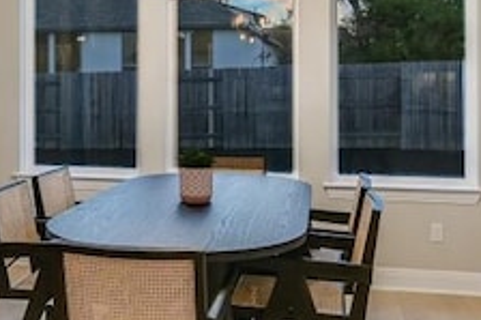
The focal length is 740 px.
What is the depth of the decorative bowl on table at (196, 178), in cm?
312.9
